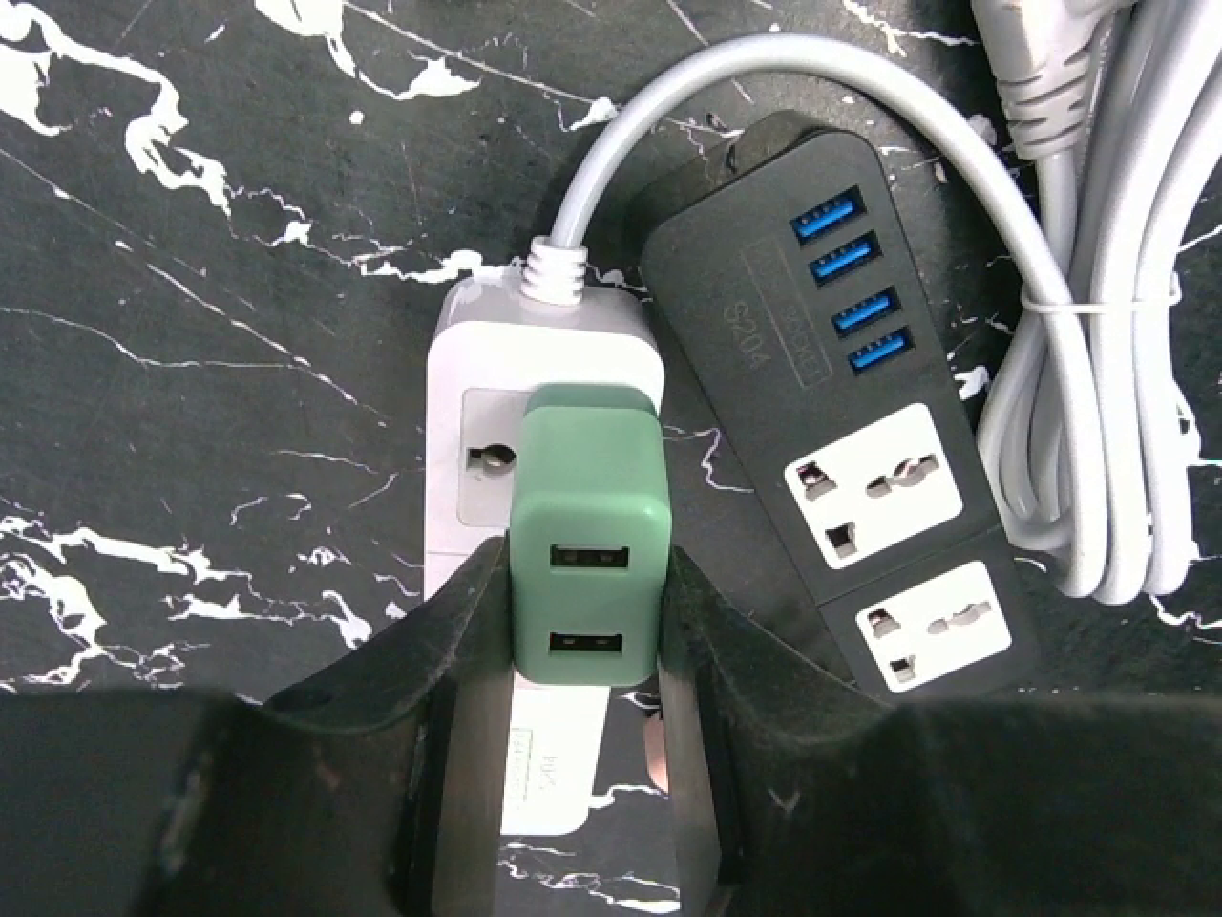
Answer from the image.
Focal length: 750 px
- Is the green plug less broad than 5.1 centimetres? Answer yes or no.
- Yes
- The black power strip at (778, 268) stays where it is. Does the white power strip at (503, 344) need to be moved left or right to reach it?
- Right
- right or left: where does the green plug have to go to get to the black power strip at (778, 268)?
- Right
